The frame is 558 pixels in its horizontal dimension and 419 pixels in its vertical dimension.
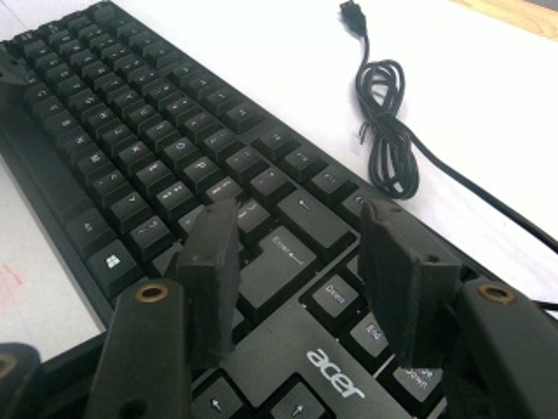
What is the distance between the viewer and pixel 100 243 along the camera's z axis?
0.532 ft

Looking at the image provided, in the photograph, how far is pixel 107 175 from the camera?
7.30 inches

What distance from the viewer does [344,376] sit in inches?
5.18

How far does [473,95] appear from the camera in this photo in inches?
10.04

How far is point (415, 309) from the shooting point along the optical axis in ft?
0.243

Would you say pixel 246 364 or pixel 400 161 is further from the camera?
pixel 400 161

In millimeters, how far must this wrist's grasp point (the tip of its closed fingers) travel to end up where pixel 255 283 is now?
44

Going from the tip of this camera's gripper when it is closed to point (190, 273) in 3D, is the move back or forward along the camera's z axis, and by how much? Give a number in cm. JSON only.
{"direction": "back", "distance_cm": 4.0}

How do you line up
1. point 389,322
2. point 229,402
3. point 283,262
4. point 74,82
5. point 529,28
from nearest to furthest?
point 389,322, point 229,402, point 283,262, point 74,82, point 529,28

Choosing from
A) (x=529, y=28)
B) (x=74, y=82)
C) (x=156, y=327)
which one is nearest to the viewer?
(x=156, y=327)

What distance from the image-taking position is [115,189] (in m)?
0.178

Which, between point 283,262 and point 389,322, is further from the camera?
point 283,262

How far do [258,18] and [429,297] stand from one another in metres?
0.307

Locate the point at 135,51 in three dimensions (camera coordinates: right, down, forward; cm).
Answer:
(-10.0, -11.0, 25.9)

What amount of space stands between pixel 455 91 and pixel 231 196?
0.179 meters

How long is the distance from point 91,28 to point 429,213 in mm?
263

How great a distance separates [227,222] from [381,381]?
8.4 centimetres

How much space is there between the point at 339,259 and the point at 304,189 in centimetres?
3.7

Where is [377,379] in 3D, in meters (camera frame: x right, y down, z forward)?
(0.034, 0.058, 0.131)

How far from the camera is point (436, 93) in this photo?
256mm

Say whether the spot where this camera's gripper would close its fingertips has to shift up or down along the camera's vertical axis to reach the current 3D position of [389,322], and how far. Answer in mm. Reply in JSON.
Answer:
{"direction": "down", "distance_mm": 18}

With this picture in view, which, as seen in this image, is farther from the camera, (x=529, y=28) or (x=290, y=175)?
(x=529, y=28)

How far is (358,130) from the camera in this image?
0.234 meters

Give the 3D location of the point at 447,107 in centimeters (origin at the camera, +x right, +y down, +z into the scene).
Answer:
(10.8, -6.6, 24.7)

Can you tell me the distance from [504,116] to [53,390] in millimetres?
270

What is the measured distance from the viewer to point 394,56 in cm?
28.3

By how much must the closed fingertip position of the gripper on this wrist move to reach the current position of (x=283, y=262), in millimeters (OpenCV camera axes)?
(-3, 15, 41)
